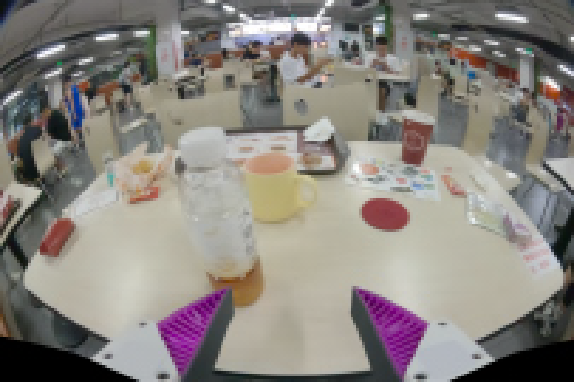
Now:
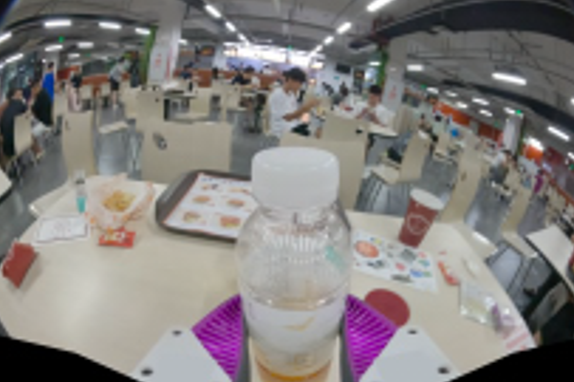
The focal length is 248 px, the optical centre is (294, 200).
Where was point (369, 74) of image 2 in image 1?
[377, 29]
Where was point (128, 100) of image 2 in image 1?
[143, 97]
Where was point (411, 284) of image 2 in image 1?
[411, 194]
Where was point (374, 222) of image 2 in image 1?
[377, 148]
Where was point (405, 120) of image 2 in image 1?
[421, 68]
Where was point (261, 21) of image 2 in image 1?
out of view
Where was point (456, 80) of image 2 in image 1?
[464, 24]
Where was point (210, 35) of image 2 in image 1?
[211, 20]
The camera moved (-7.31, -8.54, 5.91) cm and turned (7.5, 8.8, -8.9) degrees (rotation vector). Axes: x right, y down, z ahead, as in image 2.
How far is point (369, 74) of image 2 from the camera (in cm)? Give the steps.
Same point in image 1: (377, 29)
Lens distortion: too large to triangulate
Estimated depth: about 663.5 cm
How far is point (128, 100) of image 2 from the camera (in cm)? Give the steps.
Same point in image 1: (143, 97)
Lens distortion: too large to triangulate
Estimated depth: about 266.6 cm
